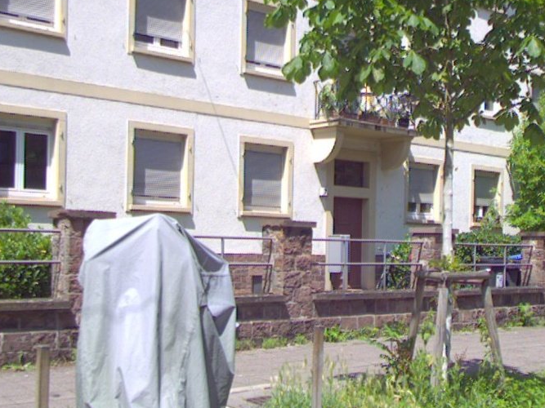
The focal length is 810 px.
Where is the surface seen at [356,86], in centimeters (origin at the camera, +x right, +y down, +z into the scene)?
(67, -89, 640)

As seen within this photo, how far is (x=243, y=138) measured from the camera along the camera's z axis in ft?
57.8

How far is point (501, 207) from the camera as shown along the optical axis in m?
23.3

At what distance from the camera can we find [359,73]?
5816mm

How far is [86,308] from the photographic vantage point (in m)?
4.13

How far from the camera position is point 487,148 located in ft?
75.3

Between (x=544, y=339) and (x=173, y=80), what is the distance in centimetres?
880

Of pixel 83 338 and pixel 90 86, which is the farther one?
pixel 90 86

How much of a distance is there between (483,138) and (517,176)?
4.68 ft

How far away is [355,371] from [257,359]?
1233 millimetres

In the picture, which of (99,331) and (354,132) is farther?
(354,132)

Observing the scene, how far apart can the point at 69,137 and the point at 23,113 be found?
0.93m

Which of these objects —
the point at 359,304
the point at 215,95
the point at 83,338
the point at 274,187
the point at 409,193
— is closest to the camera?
the point at 83,338

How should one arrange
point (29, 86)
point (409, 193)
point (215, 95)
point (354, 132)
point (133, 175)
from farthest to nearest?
point (409, 193) > point (354, 132) > point (215, 95) > point (133, 175) > point (29, 86)

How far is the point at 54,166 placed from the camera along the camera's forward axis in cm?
1497

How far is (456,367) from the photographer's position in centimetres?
761

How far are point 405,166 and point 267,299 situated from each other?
36.9ft

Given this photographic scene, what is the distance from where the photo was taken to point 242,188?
1760 centimetres

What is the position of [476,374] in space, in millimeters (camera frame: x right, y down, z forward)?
(1923, 1548, 7501)

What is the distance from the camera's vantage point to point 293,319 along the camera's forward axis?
413 inches

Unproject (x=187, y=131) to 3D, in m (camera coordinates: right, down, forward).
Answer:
(-1.72, -1.42, 16.71)

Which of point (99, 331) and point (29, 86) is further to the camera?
point (29, 86)

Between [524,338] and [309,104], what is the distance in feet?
28.6
